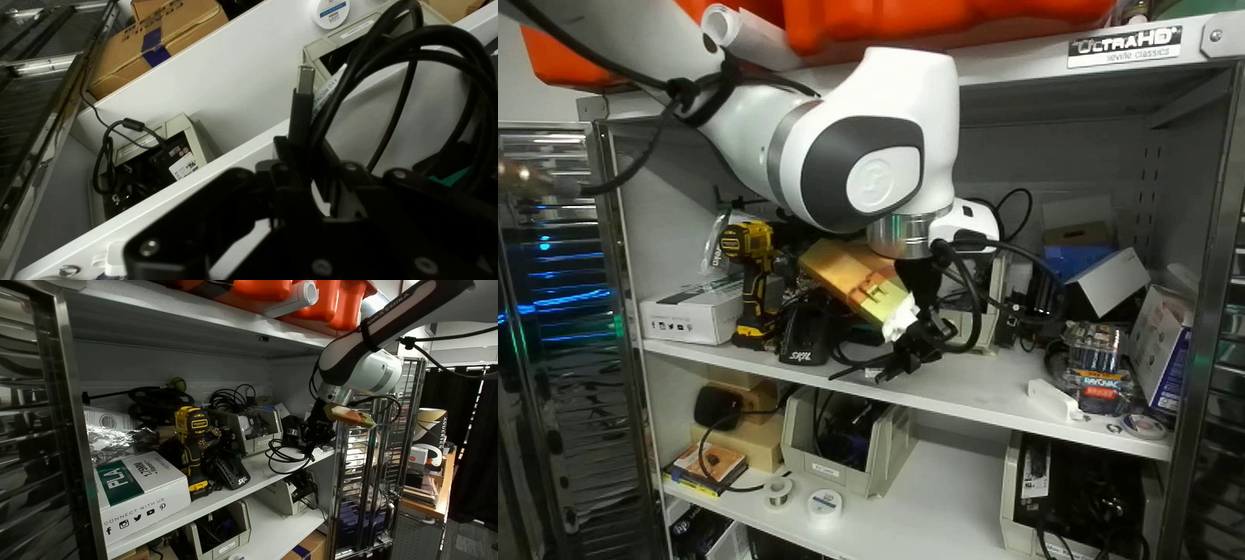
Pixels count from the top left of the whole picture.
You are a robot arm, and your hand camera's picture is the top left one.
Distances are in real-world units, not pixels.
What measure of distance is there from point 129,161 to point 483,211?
49.0 cm

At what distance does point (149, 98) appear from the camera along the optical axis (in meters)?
0.525

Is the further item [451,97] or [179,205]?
[451,97]

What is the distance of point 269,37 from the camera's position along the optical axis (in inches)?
20.42

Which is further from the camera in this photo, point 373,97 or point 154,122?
point 154,122

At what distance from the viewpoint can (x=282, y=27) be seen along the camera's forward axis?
20.17 inches

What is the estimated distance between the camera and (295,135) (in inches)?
6.11

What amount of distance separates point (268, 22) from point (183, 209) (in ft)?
1.542

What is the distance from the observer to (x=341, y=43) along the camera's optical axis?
470 mm

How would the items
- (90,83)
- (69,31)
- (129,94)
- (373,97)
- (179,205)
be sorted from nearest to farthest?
(179,205)
(373,97)
(129,94)
(90,83)
(69,31)

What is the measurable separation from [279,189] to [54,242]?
0.401 m

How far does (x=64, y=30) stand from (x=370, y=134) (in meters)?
0.955

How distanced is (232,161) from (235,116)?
348mm

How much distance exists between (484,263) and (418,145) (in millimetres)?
256

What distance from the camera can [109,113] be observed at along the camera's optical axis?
0.522 metres

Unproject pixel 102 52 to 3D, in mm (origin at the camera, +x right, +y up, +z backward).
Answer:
(-386, 231, -744)

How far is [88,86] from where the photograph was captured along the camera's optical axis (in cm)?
59.3

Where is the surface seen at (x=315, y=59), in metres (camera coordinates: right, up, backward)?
(0.107, 0.134, -0.471)

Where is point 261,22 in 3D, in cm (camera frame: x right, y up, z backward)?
(1.9, 20.9, -50.0)

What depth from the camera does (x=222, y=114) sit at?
582 millimetres

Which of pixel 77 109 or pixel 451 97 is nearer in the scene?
pixel 451 97

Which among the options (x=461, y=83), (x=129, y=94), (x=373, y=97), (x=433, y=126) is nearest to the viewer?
(x=373, y=97)

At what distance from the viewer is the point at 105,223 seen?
0.271 metres
